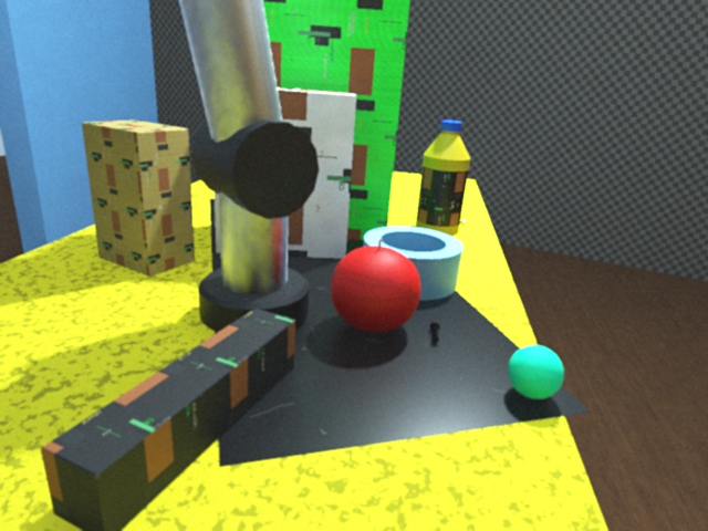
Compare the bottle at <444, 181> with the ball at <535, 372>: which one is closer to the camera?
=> the ball
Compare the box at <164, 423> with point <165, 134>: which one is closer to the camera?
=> the box at <164, 423>
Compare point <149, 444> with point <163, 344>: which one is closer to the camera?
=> point <149, 444>
